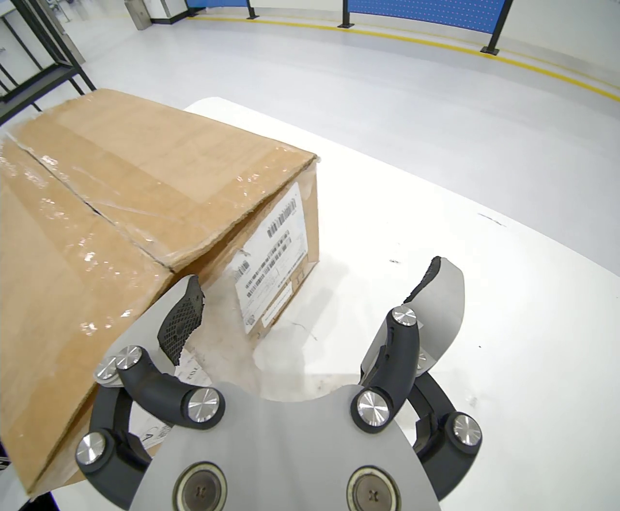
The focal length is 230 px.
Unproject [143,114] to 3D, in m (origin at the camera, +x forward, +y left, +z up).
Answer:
(0.219, 0.151, 0.128)

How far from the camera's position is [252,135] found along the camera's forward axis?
0.183 m

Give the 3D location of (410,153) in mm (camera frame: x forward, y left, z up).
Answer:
(1374, -683, 564)

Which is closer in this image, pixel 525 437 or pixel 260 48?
pixel 525 437

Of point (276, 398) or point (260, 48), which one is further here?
point (260, 48)

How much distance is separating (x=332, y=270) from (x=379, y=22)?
312.2cm

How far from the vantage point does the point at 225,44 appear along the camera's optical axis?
2506 millimetres

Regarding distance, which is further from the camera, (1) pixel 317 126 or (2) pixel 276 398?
(1) pixel 317 126

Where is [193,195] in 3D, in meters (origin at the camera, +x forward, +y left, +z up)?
(0.149, 0.068, 0.033)

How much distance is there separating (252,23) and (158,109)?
3659 mm

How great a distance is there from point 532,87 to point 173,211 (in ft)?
8.573

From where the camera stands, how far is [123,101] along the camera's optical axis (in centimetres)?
23.7

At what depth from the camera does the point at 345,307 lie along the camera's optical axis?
0.875 ft

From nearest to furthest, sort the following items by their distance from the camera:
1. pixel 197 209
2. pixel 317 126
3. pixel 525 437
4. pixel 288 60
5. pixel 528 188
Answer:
pixel 197 209, pixel 525 437, pixel 528 188, pixel 317 126, pixel 288 60

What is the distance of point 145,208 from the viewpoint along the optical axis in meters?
0.145

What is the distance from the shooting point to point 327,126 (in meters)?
1.595

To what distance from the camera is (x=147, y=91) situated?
2.167 m

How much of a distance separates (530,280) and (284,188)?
31.3 cm

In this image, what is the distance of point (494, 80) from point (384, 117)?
3.339 feet

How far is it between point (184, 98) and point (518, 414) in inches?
103.88

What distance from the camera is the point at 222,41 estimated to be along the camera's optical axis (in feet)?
8.420

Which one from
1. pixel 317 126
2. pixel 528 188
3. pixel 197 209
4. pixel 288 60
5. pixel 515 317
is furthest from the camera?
pixel 288 60

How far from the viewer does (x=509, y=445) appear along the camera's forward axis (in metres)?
0.183
